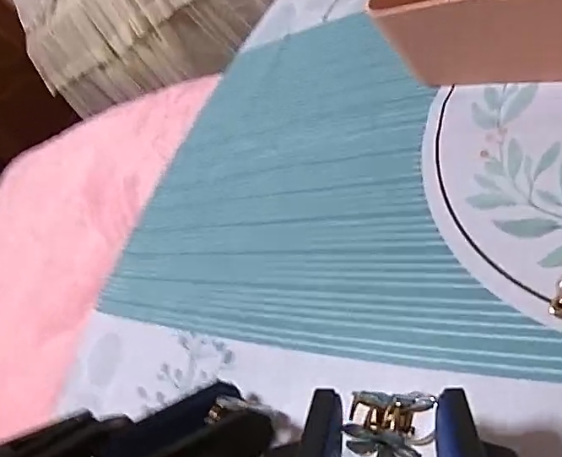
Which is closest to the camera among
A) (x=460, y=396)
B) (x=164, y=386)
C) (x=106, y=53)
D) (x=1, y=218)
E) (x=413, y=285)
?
(x=460, y=396)

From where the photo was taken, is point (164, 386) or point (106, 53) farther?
point (106, 53)

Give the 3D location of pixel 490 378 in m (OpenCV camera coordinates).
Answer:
(0.061, 0.044, 0.138)

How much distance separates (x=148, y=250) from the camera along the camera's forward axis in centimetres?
33.0

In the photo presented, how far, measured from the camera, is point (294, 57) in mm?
348

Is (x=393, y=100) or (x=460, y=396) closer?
(x=460, y=396)

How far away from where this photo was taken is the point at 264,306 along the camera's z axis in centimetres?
22.3

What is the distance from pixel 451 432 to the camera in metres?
0.095

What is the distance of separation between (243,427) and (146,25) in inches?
63.36

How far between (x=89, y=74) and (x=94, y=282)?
61.73 inches

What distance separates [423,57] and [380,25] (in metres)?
0.024

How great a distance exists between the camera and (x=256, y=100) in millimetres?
346

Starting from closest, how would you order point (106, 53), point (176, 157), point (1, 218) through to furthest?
1. point (176, 157)
2. point (1, 218)
3. point (106, 53)

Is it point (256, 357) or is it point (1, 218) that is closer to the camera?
point (256, 357)

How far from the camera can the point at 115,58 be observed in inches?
69.84

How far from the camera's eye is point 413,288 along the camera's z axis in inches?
6.91

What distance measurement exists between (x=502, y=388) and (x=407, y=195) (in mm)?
92

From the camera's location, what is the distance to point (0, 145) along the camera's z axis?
2.911 m

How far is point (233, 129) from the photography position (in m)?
0.342

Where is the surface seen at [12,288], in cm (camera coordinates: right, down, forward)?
(-57.7, 11.2, 98.5)

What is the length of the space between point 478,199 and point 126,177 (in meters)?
0.705

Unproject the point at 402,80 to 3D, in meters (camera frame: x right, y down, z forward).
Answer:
(0.059, -0.076, 0.251)

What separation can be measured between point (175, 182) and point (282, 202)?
0.128 metres
